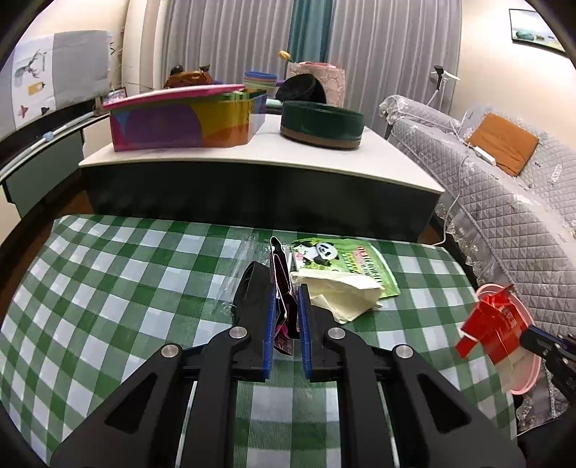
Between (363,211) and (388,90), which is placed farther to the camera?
(388,90)

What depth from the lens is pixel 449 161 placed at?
78.7 cm

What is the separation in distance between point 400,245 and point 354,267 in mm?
104

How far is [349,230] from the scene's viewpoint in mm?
306

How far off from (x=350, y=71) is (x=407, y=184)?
194.4 cm

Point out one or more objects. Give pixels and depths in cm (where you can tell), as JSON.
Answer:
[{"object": "green panda-printed packet", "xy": [342, 257], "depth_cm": 26.3}, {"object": "round pink plastic bin", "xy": [524, 364]}, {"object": "torn red paper carton", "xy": [493, 329]}]

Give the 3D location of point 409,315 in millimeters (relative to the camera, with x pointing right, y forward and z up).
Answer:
(139, 215, -92)

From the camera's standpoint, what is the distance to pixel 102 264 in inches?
8.41

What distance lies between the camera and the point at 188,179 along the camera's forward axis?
259 millimetres

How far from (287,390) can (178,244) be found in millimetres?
214

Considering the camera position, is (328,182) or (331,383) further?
(328,182)

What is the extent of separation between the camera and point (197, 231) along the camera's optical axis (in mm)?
283

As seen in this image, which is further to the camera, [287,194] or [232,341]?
[287,194]

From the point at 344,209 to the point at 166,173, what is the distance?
241 millimetres

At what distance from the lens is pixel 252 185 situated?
0.871 ft

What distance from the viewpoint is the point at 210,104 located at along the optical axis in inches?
9.11

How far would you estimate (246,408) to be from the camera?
133mm

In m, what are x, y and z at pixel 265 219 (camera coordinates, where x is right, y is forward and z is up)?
(-0.031, 0.296, 0.021)
